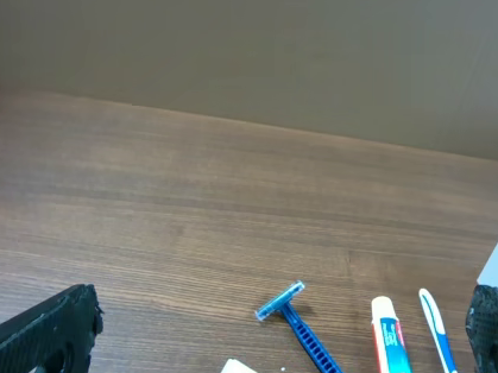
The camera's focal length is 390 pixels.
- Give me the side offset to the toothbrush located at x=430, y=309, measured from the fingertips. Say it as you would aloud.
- right: twelve centimetres
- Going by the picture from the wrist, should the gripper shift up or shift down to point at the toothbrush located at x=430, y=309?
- down
